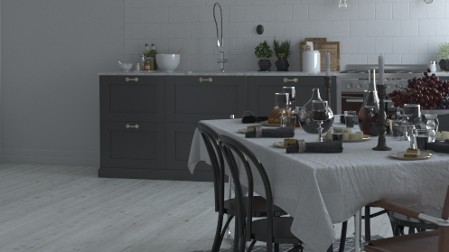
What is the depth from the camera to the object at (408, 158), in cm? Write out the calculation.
Edges: (389, 156), (431, 155)
Physical span across the view ~ 18.3 cm
Span in the image = sqrt((431 - 389)**2 + (156 - 155)**2) = 42 px
Focal length ~ 800 px
Depth = focal length * physical span / span in the image = 800 * 18.3 / 42 = 348.6 cm
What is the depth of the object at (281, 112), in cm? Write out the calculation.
Edges: (282, 92), (281, 127)
Physical span across the view ~ 19.0 cm
Span in the image = sqrt((282 - 281)**2 + (127 - 92)**2) = 35 px
Depth = focal length * physical span / span in the image = 800 * 19.0 / 35 = 434.3 cm
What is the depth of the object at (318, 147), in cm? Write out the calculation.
Edges: (286, 147), (342, 147)
Physical span across the view ~ 25.5 cm
Span in the image = 342 - 286 = 56 px
Depth = focal length * physical span / span in the image = 800 * 25.5 / 56 = 364.3 cm
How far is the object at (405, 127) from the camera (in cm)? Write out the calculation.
Edges: (385, 127), (426, 132)
Physical span across the view ~ 21.8 cm
Span in the image = sqrt((426 - 385)**2 + (132 - 127)**2) = 41 px
Depth = focal length * physical span / span in the image = 800 * 21.8 / 41 = 425.4 cm
